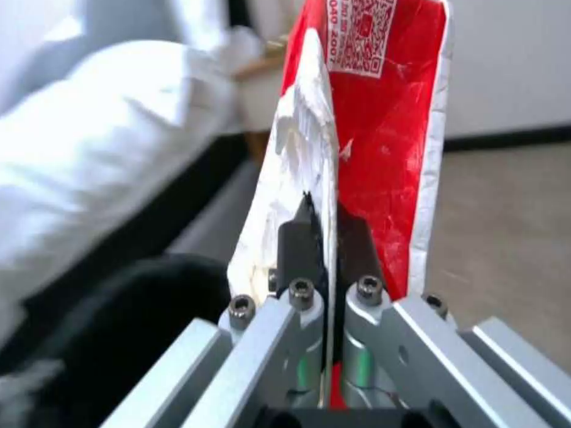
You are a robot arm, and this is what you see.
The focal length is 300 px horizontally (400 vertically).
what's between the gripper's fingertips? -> a torn red and white wrapper
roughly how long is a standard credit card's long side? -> About 8.6 cm
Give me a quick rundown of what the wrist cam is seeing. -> A metal gripper with black fingertips is pinching a torn red and white wrapper with a printed code near its top. Behind it, out of focus, there's white bedding or cushions on the left and a plain floor and pale wall on the right. Something black and blurry sits at the lower left.
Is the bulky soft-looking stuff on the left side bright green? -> No, it's white.
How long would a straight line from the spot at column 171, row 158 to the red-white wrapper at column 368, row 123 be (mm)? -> approximately 789 mm
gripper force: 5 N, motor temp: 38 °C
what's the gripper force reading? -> The gripper force is reading 5 N.
